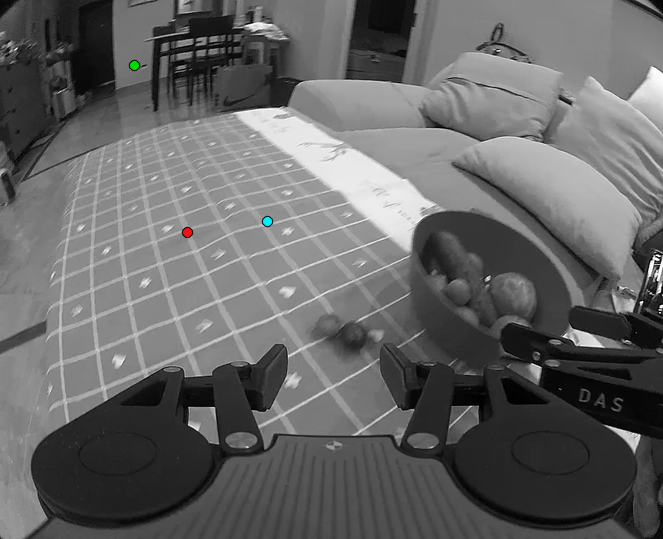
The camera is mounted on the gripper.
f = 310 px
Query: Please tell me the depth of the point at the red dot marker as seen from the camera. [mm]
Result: Around 386 millimeters.
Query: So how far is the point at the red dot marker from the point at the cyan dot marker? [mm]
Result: Around 114 millimeters.
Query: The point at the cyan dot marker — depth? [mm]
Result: Around 420 millimeters.
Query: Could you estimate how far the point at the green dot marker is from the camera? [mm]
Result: Around 2894 millimeters.
